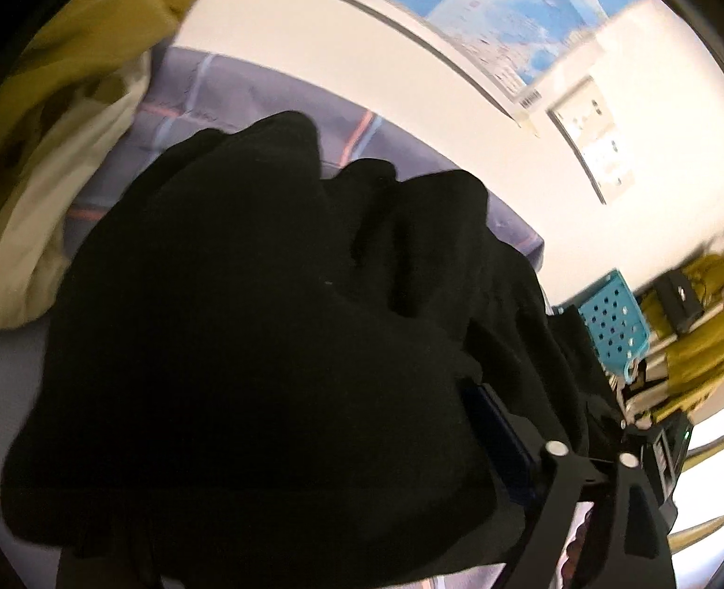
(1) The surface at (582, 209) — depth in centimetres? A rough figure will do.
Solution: Close to 36cm.
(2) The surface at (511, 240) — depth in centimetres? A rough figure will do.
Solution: Close to 40cm.
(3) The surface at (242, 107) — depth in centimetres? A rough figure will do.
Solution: Close to 19cm.
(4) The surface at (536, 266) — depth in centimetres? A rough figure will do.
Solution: Close to 44cm.
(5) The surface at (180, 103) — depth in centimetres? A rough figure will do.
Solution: Close to 18cm.
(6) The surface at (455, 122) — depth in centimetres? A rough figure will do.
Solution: Close to 25cm.
